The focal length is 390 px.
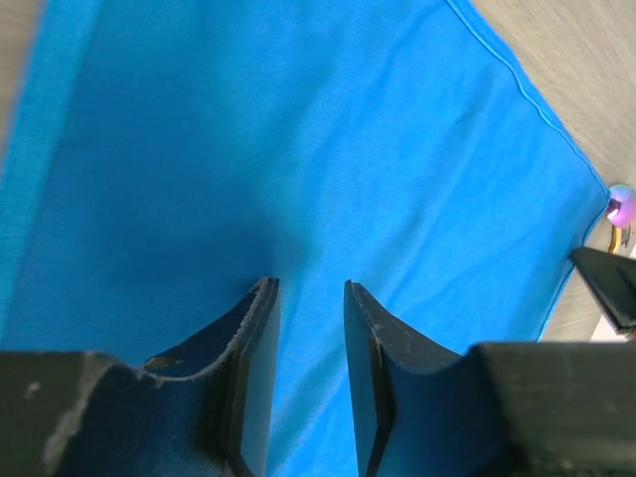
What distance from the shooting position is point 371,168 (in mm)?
171

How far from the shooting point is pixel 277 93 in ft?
0.43

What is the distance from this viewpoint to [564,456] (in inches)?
1.13

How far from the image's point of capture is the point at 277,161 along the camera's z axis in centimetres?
13.8

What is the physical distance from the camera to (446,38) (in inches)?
6.93

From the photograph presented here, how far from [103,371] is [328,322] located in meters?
0.16

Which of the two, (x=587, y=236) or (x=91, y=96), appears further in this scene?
(x=587, y=236)

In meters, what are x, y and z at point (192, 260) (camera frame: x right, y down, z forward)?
(-0.043, 0.007, 0.132)

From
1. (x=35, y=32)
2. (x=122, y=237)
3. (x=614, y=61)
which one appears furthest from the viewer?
(x=614, y=61)

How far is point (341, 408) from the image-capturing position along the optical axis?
8.35 inches

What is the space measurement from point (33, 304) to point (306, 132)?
10.0 centimetres

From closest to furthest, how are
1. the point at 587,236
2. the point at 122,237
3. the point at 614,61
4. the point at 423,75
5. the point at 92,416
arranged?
1. the point at 92,416
2. the point at 122,237
3. the point at 423,75
4. the point at 614,61
5. the point at 587,236

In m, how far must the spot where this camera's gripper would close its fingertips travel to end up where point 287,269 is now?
0.01

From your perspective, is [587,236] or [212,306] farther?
[587,236]

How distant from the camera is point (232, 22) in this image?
0.11 meters

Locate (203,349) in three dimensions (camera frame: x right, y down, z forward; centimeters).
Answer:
(-2.4, 2.3, 8.2)

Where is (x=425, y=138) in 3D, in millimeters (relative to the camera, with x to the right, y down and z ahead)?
(52, -49, 189)

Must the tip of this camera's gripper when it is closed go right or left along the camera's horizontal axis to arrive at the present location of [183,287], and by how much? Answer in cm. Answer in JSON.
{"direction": "left", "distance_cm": 4.3}

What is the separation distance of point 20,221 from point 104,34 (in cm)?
5.2

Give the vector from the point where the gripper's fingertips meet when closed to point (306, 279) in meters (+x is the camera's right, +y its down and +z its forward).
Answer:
(-0.002, -0.002, 0.018)

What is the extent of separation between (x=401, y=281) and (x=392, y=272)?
1.2 centimetres

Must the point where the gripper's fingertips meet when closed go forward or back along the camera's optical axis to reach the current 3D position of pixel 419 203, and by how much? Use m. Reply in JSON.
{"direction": "forward", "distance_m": 0.048}

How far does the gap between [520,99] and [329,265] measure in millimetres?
160

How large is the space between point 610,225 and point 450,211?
36.2 cm

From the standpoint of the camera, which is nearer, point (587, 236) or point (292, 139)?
point (292, 139)

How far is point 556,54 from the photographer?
9.53 inches

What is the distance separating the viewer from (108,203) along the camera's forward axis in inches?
4.35
